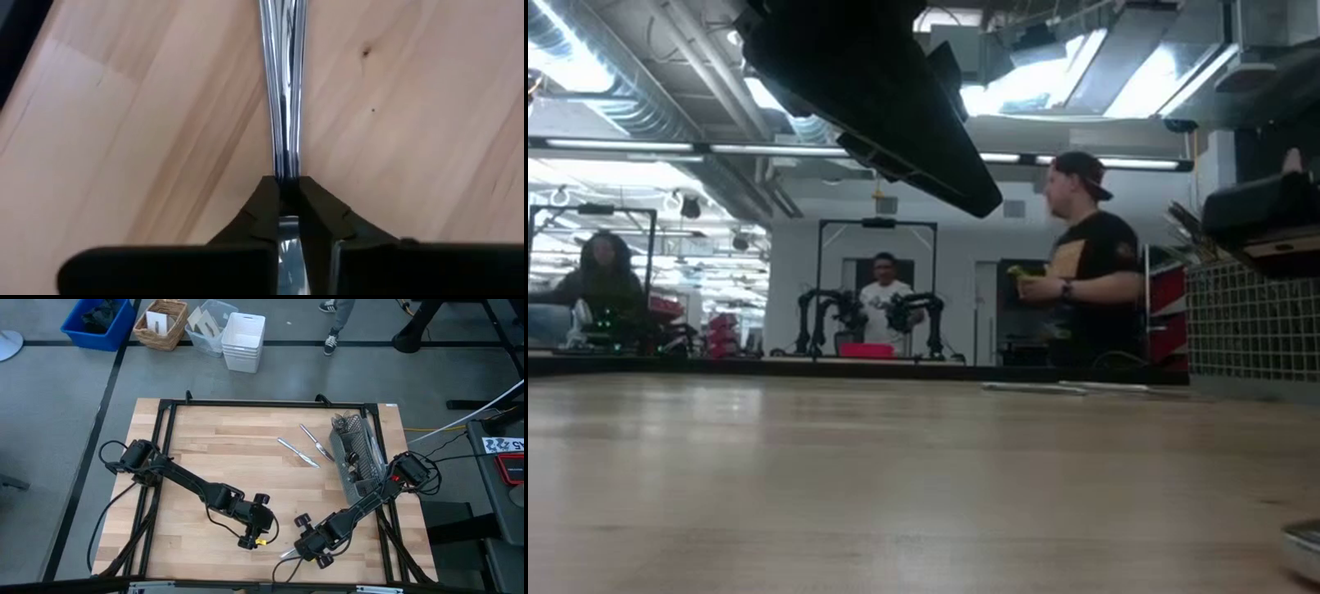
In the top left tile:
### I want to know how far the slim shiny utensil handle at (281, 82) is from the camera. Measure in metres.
Roughly 0.091 metres.

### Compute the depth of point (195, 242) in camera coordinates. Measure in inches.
Roughly 3.9 inches.

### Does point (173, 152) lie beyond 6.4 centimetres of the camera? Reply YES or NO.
YES.

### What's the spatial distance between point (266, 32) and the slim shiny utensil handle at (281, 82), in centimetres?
Roughly 1.7 centimetres.

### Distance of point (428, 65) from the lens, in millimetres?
Roughly 97 millimetres.

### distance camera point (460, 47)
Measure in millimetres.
Roughly 97 millimetres.

